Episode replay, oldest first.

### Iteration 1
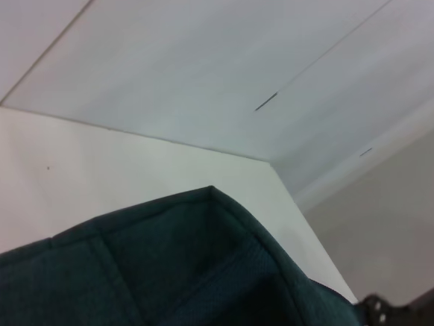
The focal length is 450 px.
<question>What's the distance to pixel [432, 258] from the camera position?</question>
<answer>134.1 cm.</answer>
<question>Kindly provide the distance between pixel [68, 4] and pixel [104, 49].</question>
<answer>6.6 cm.</answer>
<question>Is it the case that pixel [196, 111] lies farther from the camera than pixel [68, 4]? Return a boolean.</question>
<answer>True</answer>
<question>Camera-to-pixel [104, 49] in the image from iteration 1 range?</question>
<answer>42.7 cm.</answer>

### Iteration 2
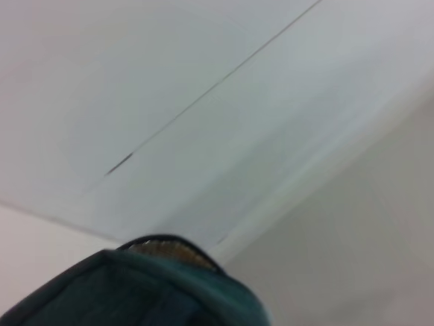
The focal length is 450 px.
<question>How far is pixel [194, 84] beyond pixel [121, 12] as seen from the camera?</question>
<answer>15.9 cm.</answer>
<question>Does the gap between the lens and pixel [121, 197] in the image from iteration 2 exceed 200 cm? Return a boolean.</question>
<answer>False</answer>
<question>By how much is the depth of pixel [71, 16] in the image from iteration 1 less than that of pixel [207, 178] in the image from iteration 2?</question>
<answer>46.7 cm.</answer>
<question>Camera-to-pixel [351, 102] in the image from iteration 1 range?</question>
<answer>86.3 cm.</answer>
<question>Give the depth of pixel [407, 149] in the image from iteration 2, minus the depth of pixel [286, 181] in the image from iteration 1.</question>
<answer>27.2 cm.</answer>
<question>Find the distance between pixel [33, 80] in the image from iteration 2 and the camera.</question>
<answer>42.0 cm.</answer>
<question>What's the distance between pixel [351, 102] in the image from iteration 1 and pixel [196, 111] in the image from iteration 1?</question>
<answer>38.1 cm.</answer>
